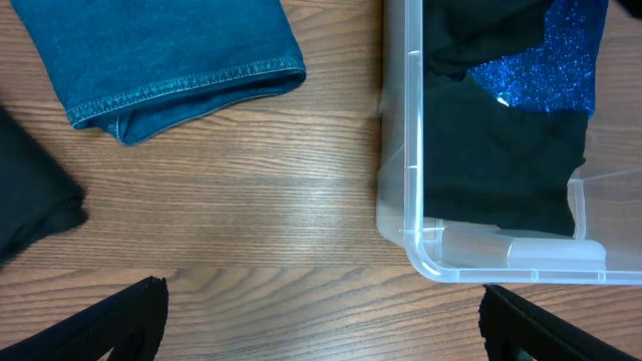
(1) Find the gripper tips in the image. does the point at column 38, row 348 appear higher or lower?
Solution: lower
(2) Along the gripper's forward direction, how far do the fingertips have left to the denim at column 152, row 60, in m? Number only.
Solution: 0.227
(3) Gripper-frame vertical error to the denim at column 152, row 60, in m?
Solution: 0.043 up
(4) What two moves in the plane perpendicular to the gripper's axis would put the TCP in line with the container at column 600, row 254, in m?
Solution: 0.221 right; 0.092 down
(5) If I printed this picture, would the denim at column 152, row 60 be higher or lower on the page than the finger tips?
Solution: higher
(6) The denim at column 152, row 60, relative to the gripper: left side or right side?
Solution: left
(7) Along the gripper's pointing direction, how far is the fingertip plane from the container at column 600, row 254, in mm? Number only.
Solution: 135
